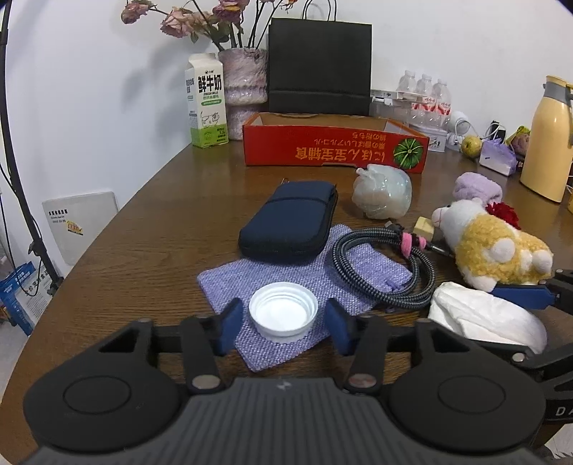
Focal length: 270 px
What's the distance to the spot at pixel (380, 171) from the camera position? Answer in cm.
26.0
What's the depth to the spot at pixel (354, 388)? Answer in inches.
2.2
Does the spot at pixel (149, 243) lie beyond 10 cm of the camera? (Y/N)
Y.
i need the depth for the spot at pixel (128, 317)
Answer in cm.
16.3
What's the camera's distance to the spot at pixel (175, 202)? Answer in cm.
32.8
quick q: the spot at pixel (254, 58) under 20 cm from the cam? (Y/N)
N.
